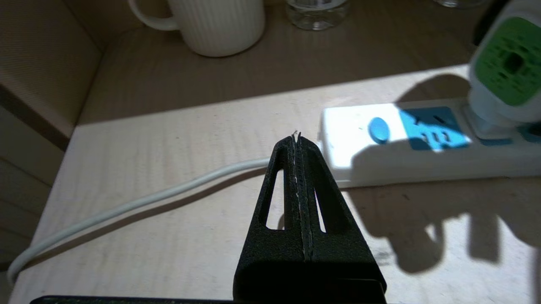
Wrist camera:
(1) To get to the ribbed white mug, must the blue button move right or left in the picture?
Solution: Left.
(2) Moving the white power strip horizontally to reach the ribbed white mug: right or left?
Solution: Left.
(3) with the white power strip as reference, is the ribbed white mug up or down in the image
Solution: Up.
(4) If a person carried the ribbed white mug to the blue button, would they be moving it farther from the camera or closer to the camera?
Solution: Closer.
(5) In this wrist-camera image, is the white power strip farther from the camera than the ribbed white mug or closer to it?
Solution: Closer.
